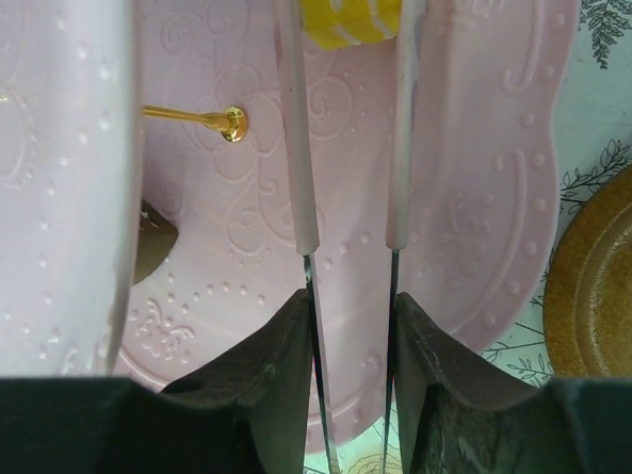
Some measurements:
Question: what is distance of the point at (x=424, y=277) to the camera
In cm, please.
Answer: 15.6

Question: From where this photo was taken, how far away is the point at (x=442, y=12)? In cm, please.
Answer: 14.5

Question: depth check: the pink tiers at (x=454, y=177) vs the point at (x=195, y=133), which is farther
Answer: point at (x=195, y=133)

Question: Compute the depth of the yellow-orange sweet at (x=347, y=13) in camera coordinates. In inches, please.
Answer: 5.1

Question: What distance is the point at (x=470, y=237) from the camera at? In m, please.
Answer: 0.144

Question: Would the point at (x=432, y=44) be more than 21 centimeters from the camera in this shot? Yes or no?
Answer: no

